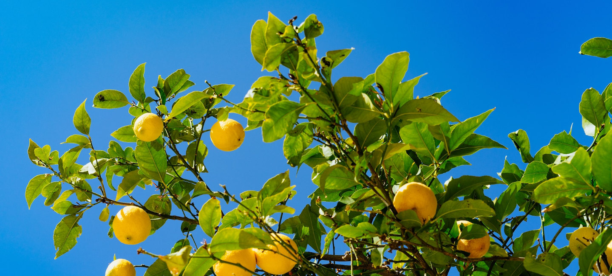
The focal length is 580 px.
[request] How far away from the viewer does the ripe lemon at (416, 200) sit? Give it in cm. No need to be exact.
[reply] Its depth is about 85 cm.
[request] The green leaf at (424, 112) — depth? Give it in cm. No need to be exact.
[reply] It's about 83 cm away.
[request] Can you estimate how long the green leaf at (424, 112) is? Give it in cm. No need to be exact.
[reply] Estimated 9 cm.
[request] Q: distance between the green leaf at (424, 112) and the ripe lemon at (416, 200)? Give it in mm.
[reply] Roughly 131 mm in a straight line.
